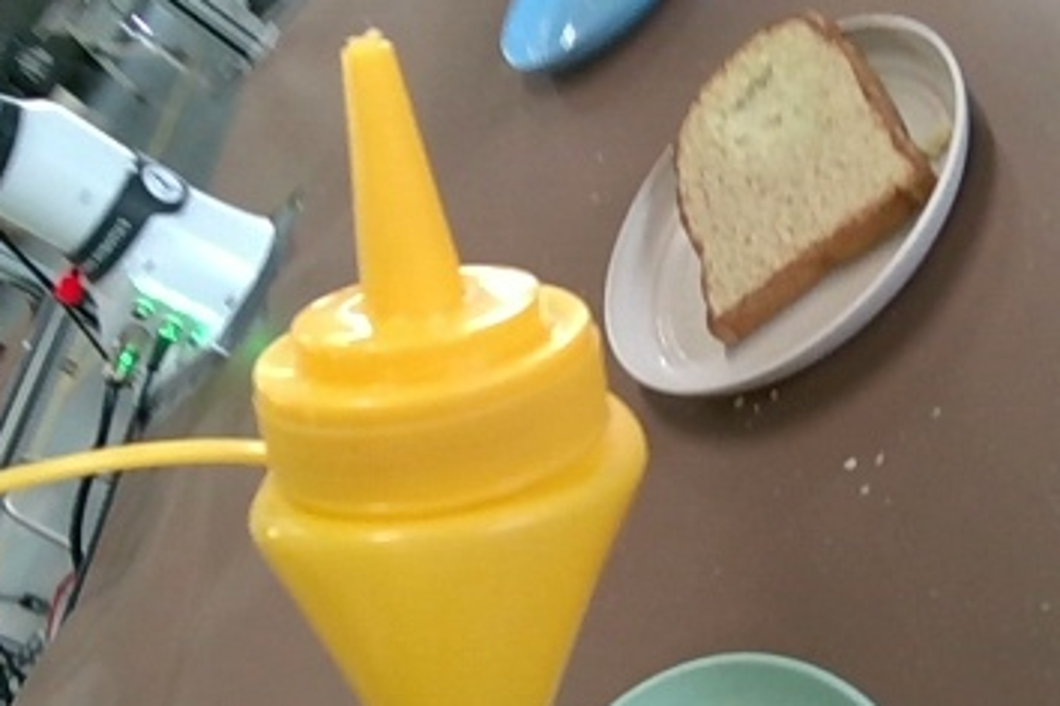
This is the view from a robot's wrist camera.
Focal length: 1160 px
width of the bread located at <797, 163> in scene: 10.9 cm
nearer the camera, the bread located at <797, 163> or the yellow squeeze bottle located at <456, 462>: the yellow squeeze bottle
